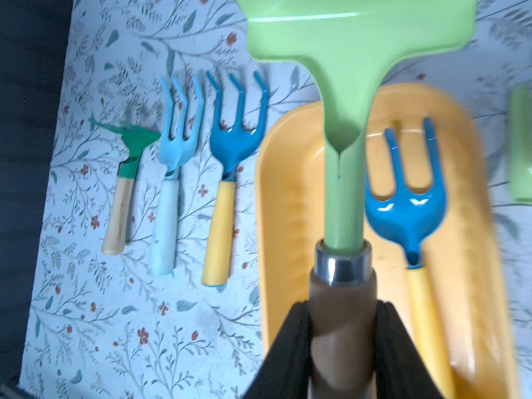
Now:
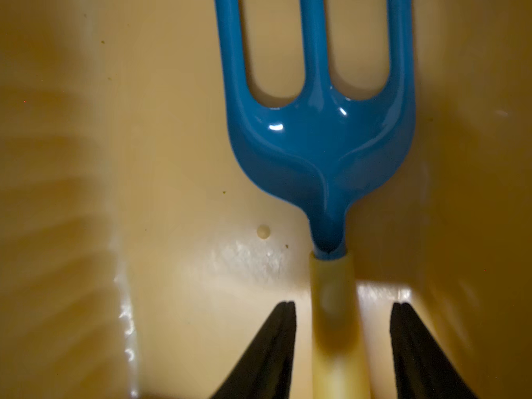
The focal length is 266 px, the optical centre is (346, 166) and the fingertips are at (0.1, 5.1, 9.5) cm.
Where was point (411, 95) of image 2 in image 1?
[443, 190]
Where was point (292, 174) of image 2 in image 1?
[393, 229]
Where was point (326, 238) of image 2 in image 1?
[411, 258]
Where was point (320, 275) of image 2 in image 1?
[410, 278]
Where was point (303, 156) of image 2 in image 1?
[397, 220]
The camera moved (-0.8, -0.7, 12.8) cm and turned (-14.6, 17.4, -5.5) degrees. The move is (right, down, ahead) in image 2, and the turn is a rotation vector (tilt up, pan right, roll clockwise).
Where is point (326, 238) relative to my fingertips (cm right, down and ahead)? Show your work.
Same point in image 1: (411, 258)
Lens distortion: small, but non-square pixels can throw off triangulation
Depth by eye ≈ 10.2 cm
Right of the camera ≈ -0.8 cm
Down from the camera ≈ 2.6 cm
Offset = (right, down, depth) − fingertips = (-0.8, 2.6, 10.2) − (0.1, 5.1, 9.5) = (-0.9, -2.5, 0.7) cm
Between the fingers? no
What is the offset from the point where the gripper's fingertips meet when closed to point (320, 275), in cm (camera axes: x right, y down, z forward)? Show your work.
Same point in image 1: (410, 278)
Lens distortion: small, but non-square pixels can throw off triangulation
Depth by eye ≈ 9.8 cm
Right of the camera ≈ -1.0 cm
Down from the camera ≈ 3.8 cm
Offset = (right, down, depth) − fingertips = (-1.0, 3.8, 9.8) − (0.1, 5.1, 9.5) = (-1.1, -1.3, 0.3) cm
Between the fingers? maybe
